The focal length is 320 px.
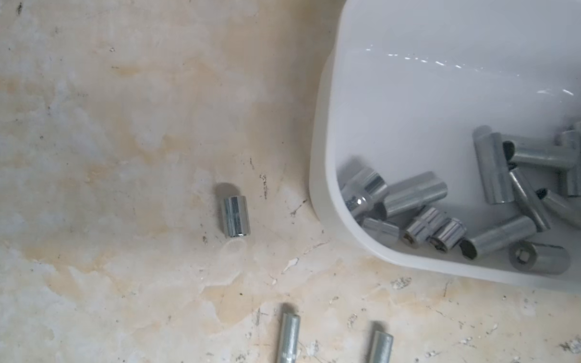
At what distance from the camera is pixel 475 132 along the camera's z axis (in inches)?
10.94

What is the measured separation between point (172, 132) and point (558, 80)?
29.8 centimetres

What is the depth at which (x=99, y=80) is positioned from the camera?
21.4 centimetres

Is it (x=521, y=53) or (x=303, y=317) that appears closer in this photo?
(x=303, y=317)

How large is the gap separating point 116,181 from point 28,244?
6.9cm

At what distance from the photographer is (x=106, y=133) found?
0.21 meters

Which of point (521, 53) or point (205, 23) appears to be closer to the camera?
point (205, 23)

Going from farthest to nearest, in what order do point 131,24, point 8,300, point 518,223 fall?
point 518,223, point 131,24, point 8,300

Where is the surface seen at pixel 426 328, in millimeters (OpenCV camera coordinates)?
(94, 99, 245)

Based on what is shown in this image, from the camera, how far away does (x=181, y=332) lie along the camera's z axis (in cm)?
20.0

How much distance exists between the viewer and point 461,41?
0.26 m

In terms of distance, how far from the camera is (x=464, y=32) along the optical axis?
0.842ft

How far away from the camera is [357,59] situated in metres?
0.26

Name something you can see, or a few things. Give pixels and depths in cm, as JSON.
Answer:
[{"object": "long socket", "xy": [286, 351], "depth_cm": 20.9}, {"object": "short socket", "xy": [236, 215], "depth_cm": 20.8}]

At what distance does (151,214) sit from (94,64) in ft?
0.36

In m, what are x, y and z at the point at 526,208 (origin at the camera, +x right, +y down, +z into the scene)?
(0.169, 0.020, 0.273)

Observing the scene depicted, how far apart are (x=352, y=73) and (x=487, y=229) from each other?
14.3 cm

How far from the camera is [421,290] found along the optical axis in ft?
0.82
